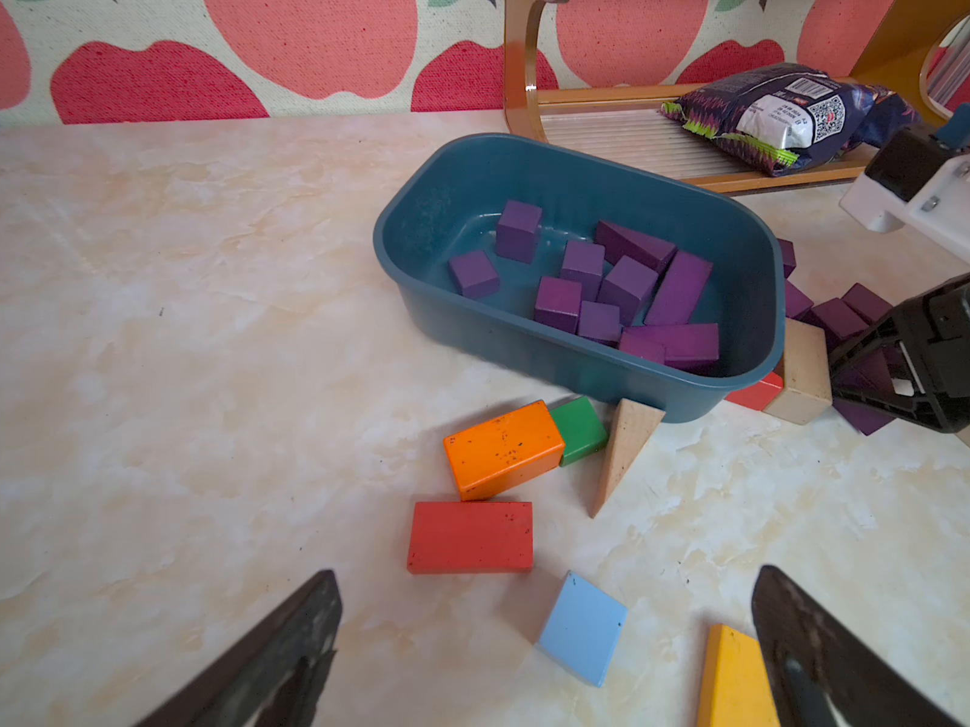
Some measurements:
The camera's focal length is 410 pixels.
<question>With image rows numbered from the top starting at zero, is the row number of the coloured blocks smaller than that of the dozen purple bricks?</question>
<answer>no</answer>
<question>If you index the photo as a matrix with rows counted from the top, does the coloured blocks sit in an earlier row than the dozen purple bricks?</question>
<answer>no</answer>
